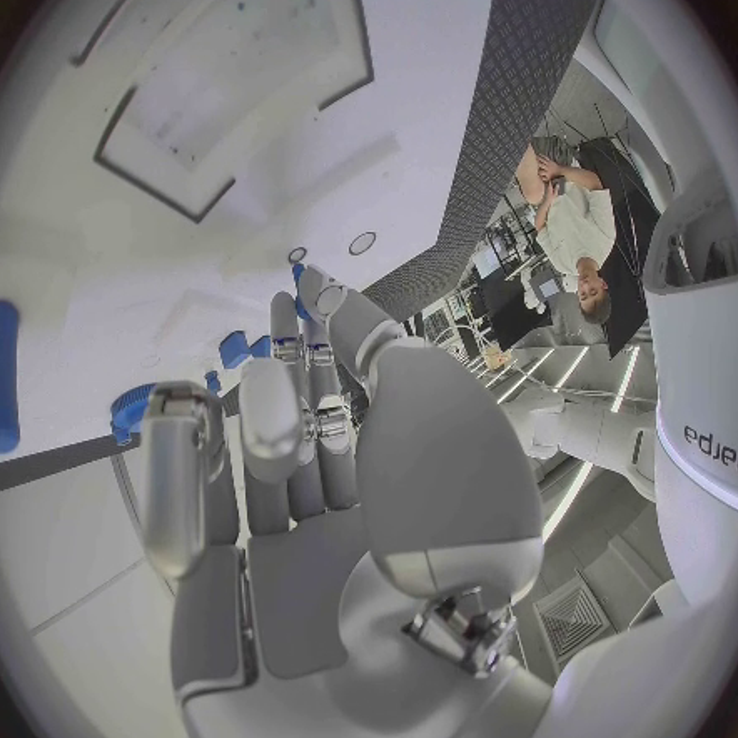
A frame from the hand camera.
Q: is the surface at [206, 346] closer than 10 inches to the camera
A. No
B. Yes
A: B
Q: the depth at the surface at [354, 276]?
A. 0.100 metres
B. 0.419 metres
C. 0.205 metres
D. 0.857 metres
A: C
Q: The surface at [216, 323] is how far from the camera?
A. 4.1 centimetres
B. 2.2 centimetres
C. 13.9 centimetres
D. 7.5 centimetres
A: C
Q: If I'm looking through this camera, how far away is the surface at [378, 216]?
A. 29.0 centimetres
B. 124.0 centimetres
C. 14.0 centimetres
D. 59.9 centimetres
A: C
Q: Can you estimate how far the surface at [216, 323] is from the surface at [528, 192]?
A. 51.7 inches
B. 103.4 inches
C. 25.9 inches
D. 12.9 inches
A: A
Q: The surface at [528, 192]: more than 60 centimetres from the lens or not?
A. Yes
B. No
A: A
